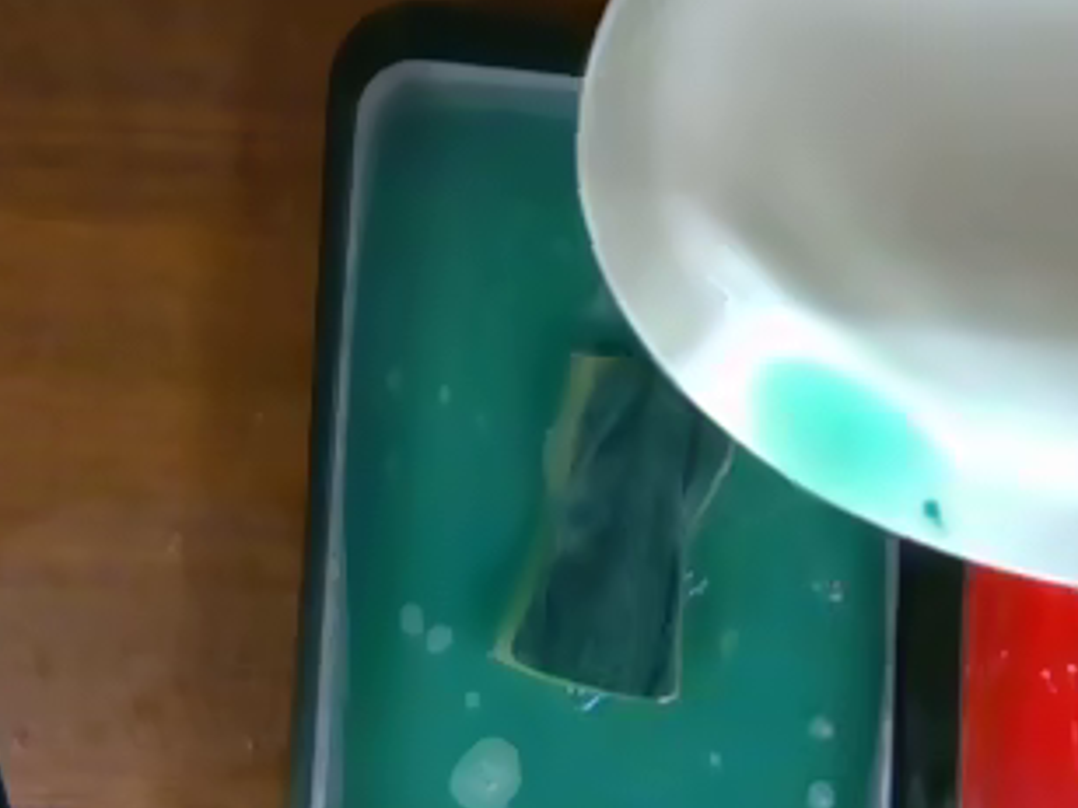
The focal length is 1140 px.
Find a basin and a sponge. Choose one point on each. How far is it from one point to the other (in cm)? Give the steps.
Basin: at (446, 788), depth ≈ 32.5 cm
Sponge: at (624, 529), depth ≈ 33.0 cm
Gap across the image ≈ 9.0 cm
Depth gap = 33.0 − 32.5 = 0.5 cm
Straight-line distance = √(gap across the image² + depth gap²) = √(9.0² + 0.5²) = 9.0 cm
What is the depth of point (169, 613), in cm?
32.1
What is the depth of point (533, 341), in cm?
33.9
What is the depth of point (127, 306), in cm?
32.4
